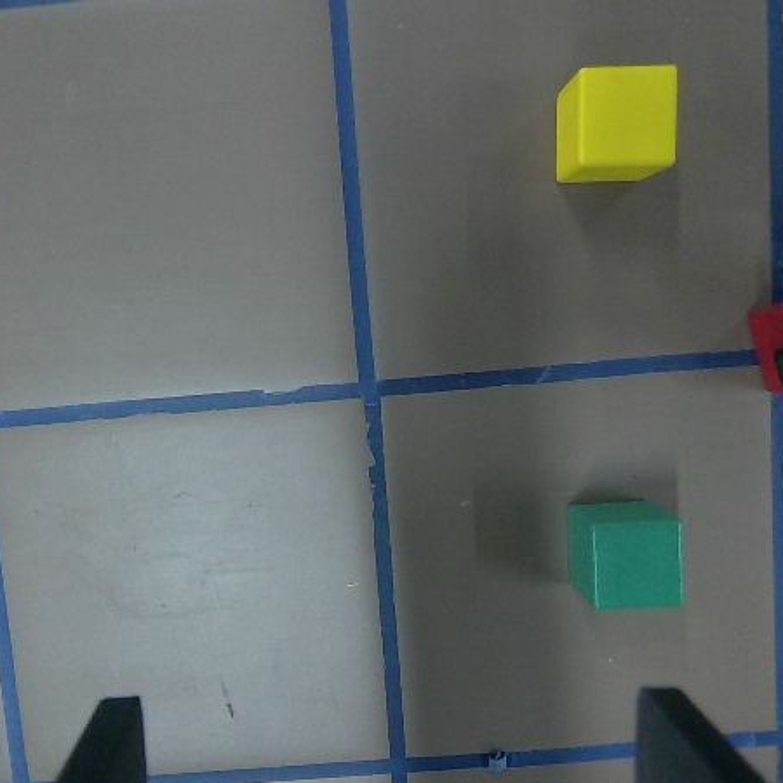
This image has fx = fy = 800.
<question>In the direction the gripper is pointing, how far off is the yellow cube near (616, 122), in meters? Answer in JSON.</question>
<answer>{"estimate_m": 0.274}</answer>
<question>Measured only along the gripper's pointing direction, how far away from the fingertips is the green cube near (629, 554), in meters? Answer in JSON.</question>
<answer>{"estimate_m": 0.280}</answer>
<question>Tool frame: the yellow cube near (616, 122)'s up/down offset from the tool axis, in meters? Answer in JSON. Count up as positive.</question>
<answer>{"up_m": 0.183}</answer>
